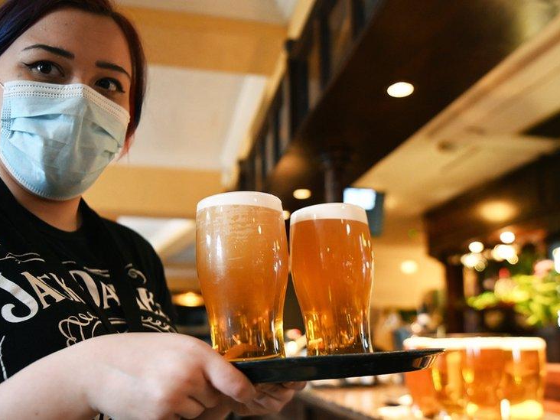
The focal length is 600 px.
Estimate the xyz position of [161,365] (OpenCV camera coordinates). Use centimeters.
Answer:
(-11, 14, 56)

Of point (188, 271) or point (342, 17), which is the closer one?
point (342, 17)

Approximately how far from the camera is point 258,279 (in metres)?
0.75

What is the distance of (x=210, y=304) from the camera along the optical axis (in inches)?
30.3

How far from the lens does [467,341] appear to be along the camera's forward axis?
1.54 m

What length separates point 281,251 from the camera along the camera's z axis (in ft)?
2.57

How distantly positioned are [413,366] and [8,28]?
0.77 metres

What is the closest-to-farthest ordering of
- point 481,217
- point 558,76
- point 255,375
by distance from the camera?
point 255,375
point 558,76
point 481,217

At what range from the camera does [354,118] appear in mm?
2833

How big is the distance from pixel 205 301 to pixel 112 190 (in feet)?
16.0

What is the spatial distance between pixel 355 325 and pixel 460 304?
16.5ft

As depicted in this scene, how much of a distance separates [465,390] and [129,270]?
37.2 inches

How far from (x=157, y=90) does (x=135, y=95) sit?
3.26 metres

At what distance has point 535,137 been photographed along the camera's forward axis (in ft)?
16.0

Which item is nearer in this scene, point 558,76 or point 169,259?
point 558,76

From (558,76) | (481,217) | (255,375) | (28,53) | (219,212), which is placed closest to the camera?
(255,375)

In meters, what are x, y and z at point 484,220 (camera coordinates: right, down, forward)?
(2.10, 0.11, 6.14)

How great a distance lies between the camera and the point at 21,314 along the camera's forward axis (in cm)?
78

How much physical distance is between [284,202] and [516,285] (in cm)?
200

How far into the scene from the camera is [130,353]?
57cm

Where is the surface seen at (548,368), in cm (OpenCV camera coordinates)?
(109, 65, 243)

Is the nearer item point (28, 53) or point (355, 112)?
point (28, 53)

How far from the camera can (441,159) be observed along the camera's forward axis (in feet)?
18.4
